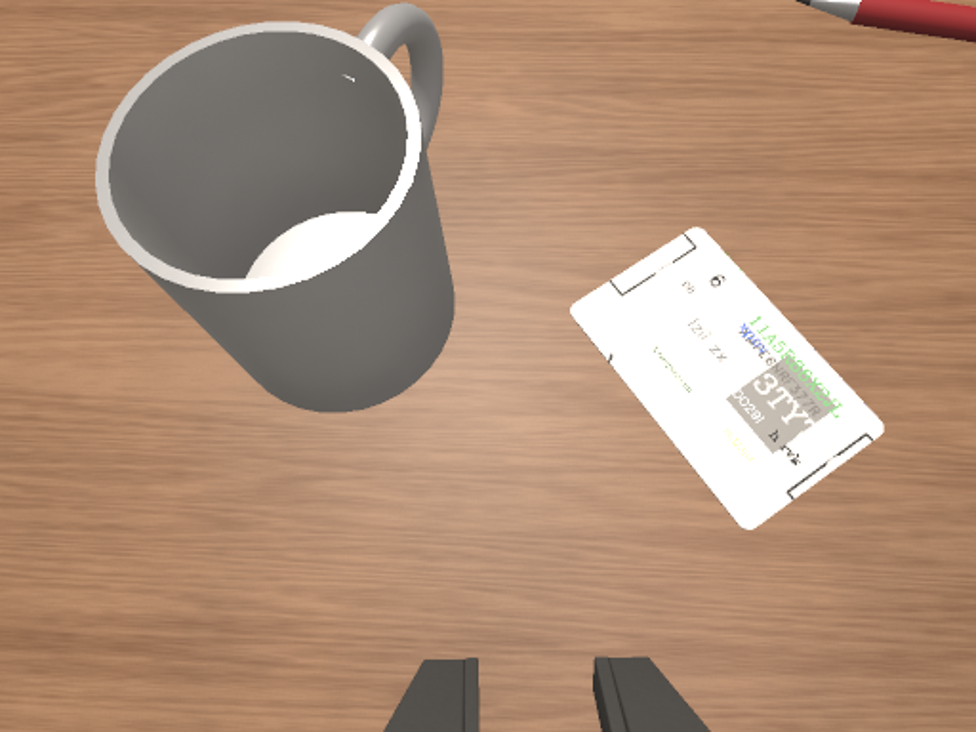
Give me the side offset to the card, measured from the fingertips.
Right by 6.7 cm.
Quick sanity check: is point 502,523 closer than 20 cm to the end effector tips? (Y/N)
Y.
How far is the mug from the end of the gripper fingers?
17.0 cm.
Looking at the wrist feed, should the fingers be moved up or down to point at the marker?
Up.
How far forward along the gripper's axis does the card sit relative to the gripper's fingertips?
11.5 cm.
Is the marker left or right of the robot hand?
Right.
What lateral correction lines the TCP up with point 203,427?
Left by 9.3 cm.
